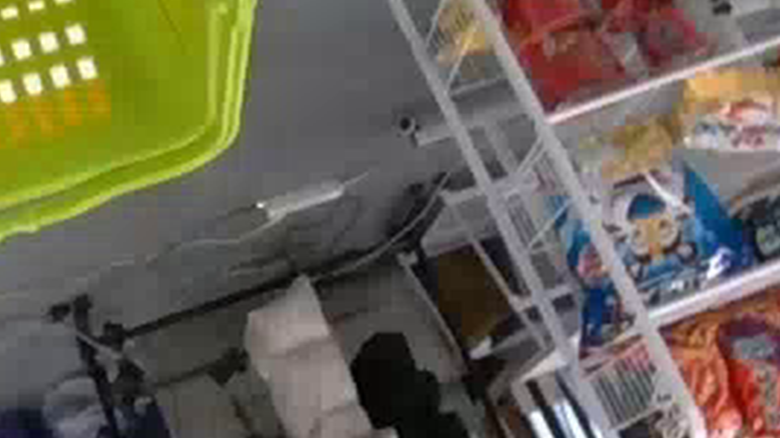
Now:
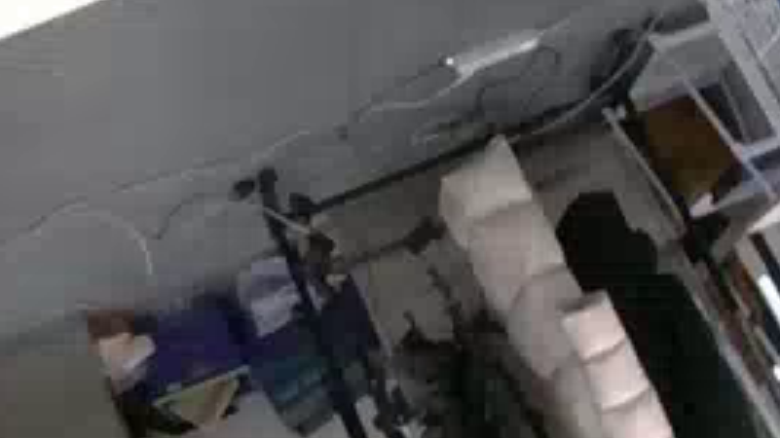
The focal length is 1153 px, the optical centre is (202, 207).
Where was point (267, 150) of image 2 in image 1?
[83, 278]
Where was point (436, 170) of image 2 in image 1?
[242, 304]
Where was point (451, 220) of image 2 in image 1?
[254, 353]
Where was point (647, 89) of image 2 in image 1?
[436, 237]
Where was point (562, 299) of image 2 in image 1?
[354, 433]
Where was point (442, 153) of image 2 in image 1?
[249, 288]
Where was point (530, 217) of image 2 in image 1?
[328, 354]
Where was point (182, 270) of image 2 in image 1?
out of view
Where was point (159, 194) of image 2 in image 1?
out of view
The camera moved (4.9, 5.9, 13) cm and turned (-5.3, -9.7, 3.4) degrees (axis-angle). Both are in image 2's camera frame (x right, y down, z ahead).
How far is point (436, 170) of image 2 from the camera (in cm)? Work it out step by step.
In image 1: (242, 304)
Lens distortion: small
Without the rotation = (242, 304) rotated by (5.3, 9.7, -3.4) degrees = (443, 189)
Parallax in y = 189 - 170 = 19 px
Pixels from centre = 189 - 207 = -18 px
Depth = (focal length * move down - pixels from centre * move ahead) / parallax = (1153 * 5.9 - (-18) * 13) / 19 = (6802.7 - (-234)) / 19 = 7036.7 / 19 = 370.4 cm
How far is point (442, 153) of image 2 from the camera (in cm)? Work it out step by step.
In image 1: (249, 288)
Lens distortion: small
Without the rotation = (249, 288) rotated by (5.3, 9.7, -3.4) degrees = (449, 173)
Parallax in y = 173 - 153 = 20 px
Pixels from centre = 173 - 207 = -34 px
Depth = (focal length * move down - pixels from centre * move ahead) / parallax = (1153 * 5.9 - (-34) * 13) / 20 = (6802.7 - (-442)) / 20 = 7244.7 / 20 = 362.2 cm
